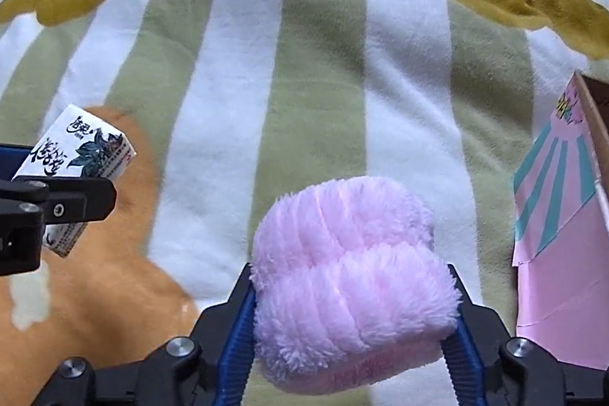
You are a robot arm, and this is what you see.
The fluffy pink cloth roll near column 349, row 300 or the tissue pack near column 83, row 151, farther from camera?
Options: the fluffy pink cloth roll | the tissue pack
the tissue pack
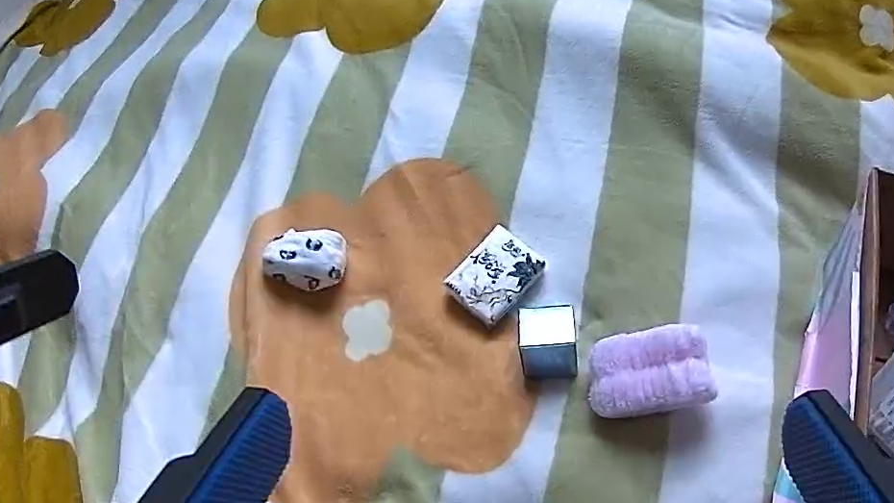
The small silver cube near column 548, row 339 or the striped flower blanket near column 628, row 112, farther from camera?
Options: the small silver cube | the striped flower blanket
the striped flower blanket
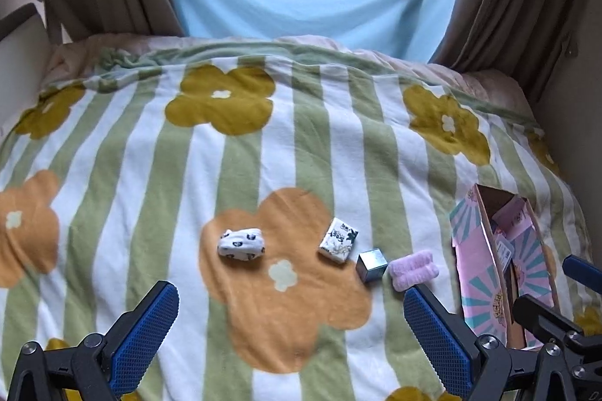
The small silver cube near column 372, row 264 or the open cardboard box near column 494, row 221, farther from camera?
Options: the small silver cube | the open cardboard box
the open cardboard box
